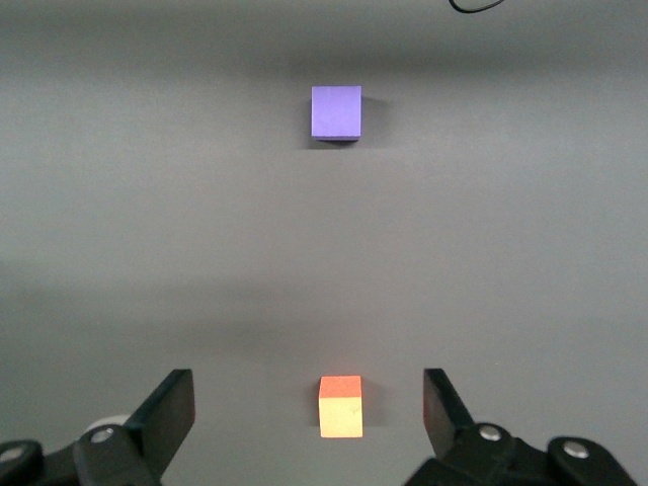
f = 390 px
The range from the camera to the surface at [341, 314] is 58.7 cm.
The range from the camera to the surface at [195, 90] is 54.3 cm.
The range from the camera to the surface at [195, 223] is 57.5 cm.
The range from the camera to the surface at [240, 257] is 58.1 cm.
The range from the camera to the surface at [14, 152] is 57.2 cm.
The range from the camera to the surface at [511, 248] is 55.7 cm.
